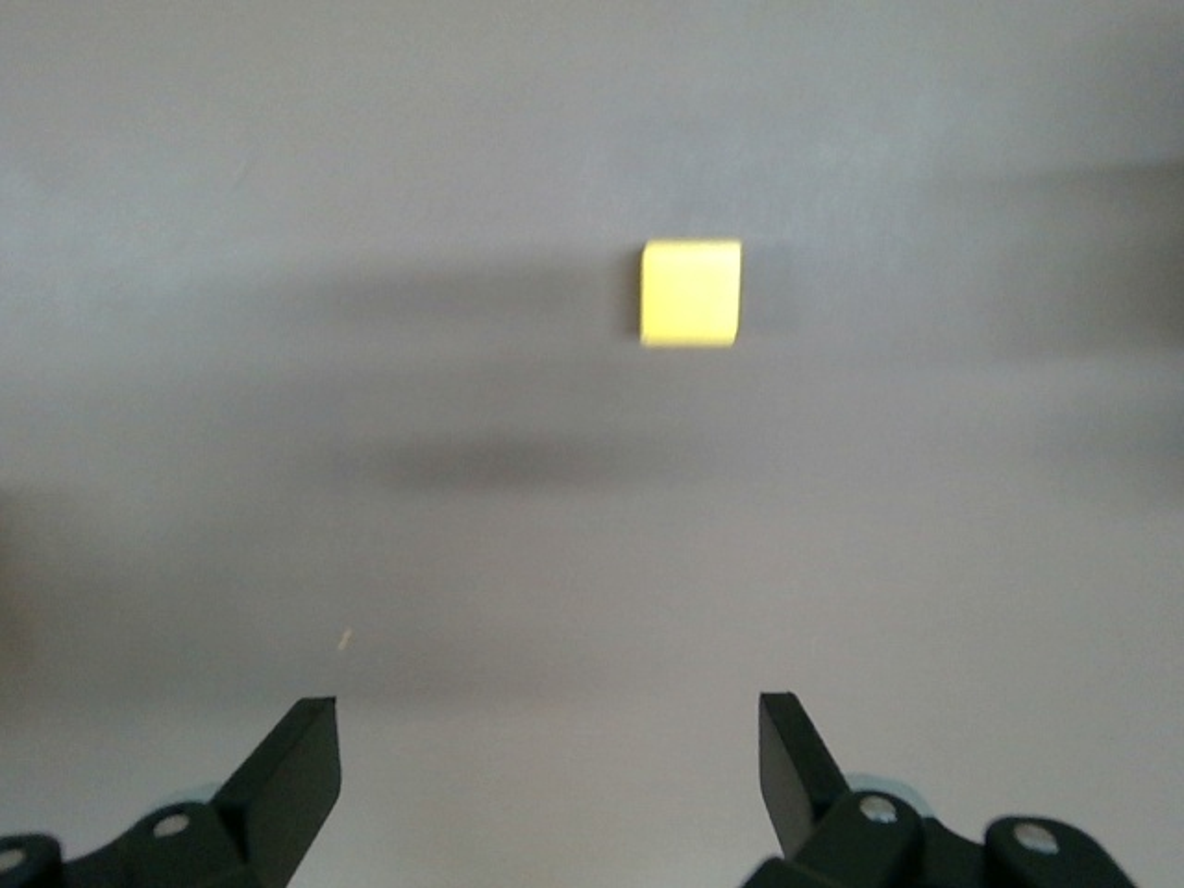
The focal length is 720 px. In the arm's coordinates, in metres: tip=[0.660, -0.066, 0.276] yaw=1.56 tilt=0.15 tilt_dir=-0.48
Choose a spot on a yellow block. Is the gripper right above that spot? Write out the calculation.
Yellow block: at (689, 276)
Spot straight below the gripper: (604, 432)
Error right in the image ≈ 0.046 m
Error up in the image ≈ 0.093 m
Image right, in the arm's axes = (cos(yaw), sin(yaw)) = (cos(1.56), sin(1.56)) = (0.011, 1.000)
Image up, in the arm's axes = (-sin(yaw), cos(yaw)) = (-1.000, 0.011)
Move = error right * image right + error up * image up = 0.046 * (0.011, 1.000) + 0.093 * (-1.000, 0.011) = (-0.092, 0.047) m
New position = tip + move = (0.660, -0.066) + (-0.092, 0.047) = (0.568, -0.019) m
Length of the move = sqrt((-0.092)^2 + 0.047^2) = 0.103 m
Lined up (within 0.02 m)? 0.103 >= 0.02, so no
